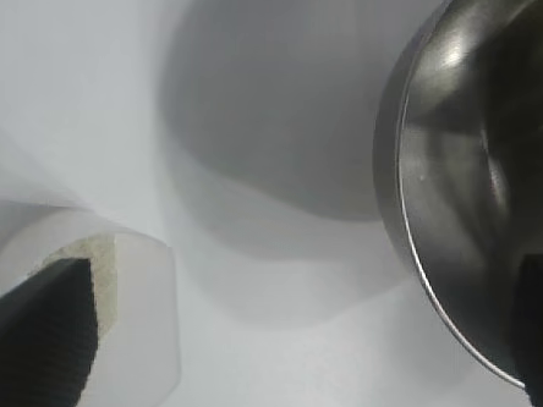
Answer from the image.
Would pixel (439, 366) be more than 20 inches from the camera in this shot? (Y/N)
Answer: N
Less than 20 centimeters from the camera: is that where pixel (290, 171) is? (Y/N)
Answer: N
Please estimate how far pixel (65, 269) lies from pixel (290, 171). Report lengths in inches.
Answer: That's roughly 9.7 inches.
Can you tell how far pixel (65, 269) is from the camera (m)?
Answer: It's 0.116 meters away.
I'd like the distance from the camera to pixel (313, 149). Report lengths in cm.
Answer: It's 36.1 centimeters away.
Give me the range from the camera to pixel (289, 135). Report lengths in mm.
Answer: 354 millimeters.
